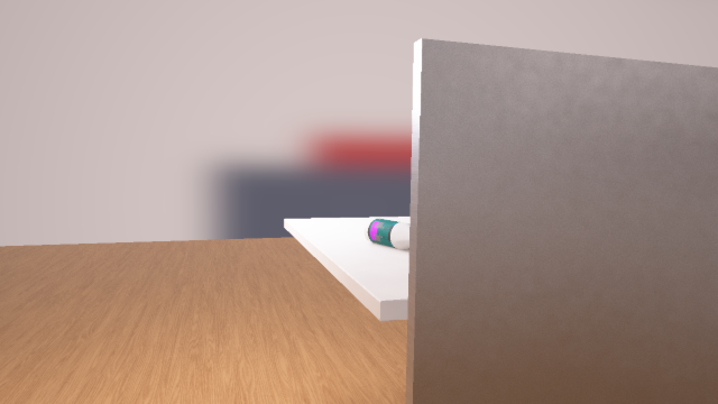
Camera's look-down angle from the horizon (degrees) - 5 degrees
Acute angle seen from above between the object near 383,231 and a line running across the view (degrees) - 55 degrees
